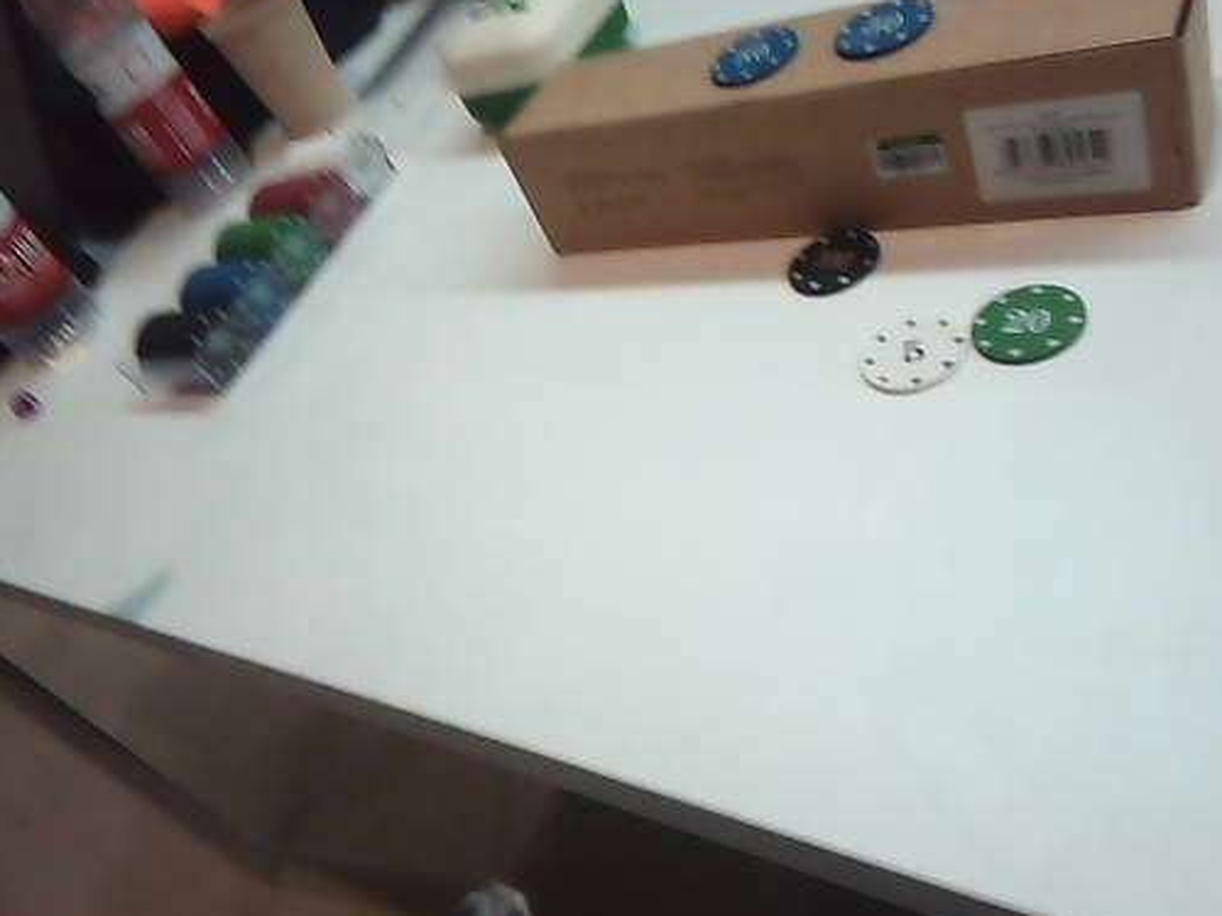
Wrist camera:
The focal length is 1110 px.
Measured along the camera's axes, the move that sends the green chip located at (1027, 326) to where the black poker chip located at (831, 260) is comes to 53 mm left, 38 mm up and 74 mm forward.
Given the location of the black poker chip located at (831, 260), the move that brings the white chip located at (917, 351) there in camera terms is 20 mm left, 44 mm up and 56 mm forward.
